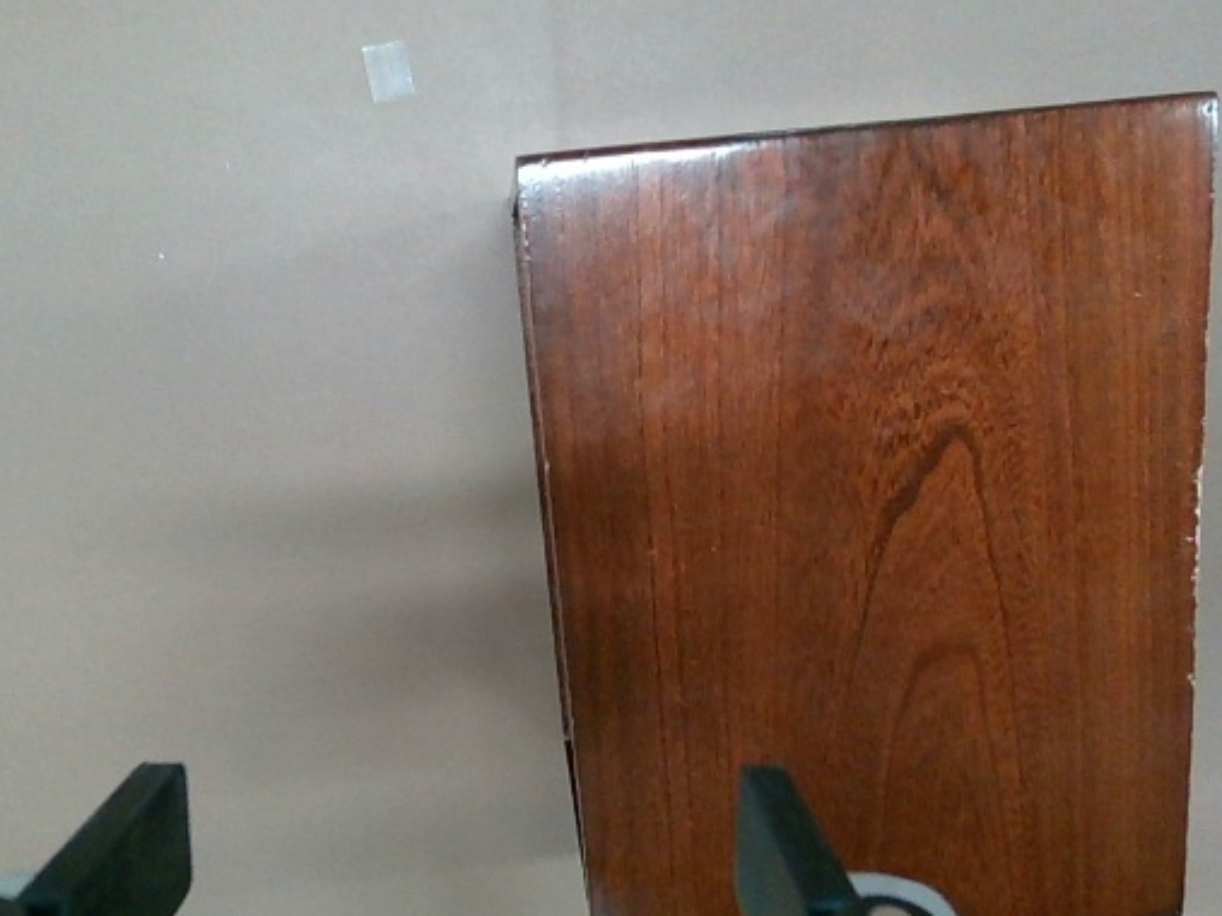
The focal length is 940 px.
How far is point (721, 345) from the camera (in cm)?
34.5
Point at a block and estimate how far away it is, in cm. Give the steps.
Location: (866, 377)
Opposite edges: (551, 572), (1196, 511)
Apparent size = sqrt((1196 - 551)^2 + (572 - 511)^2) = 648 px
Physical size: about 25.6 cm
Distance = focal length * physical size / apparent size = 940 * 25.6 / 648 = 37.1 cm
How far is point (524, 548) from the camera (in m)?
0.574
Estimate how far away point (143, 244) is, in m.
0.532
